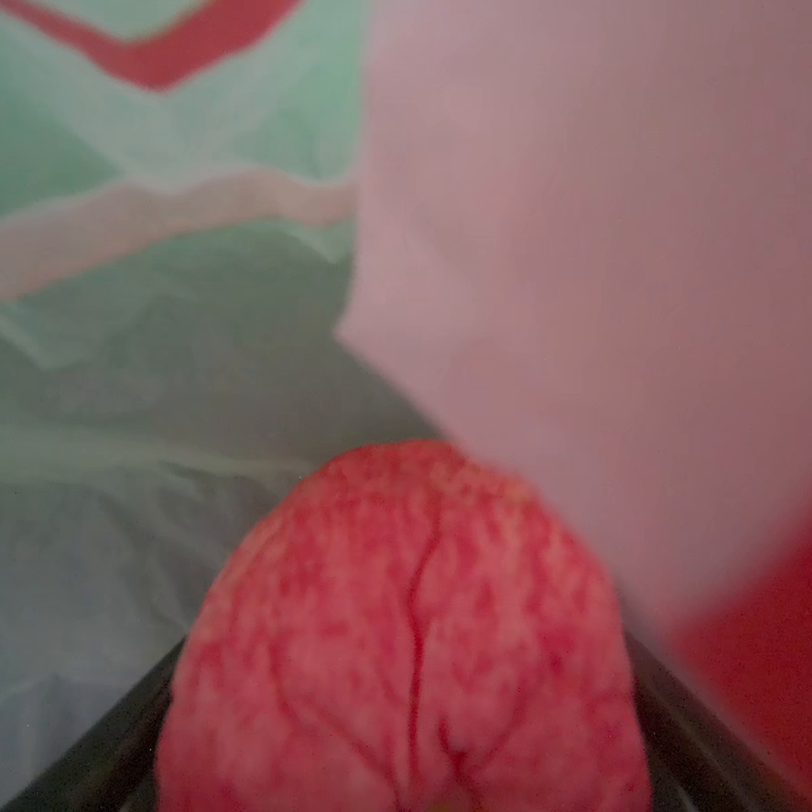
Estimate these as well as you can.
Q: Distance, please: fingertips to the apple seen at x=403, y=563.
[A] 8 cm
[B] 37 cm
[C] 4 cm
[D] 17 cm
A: [C] 4 cm
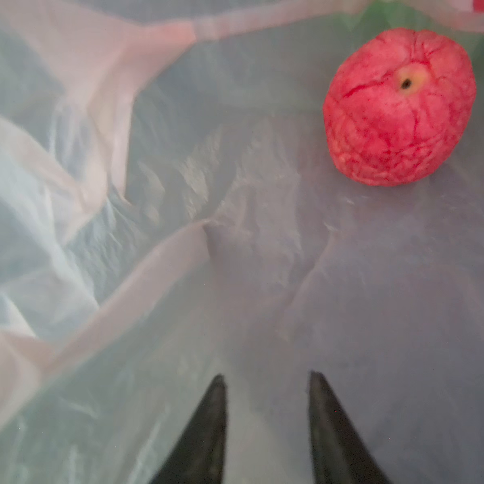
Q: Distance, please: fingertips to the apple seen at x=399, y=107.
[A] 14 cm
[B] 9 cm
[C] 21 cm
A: [A] 14 cm
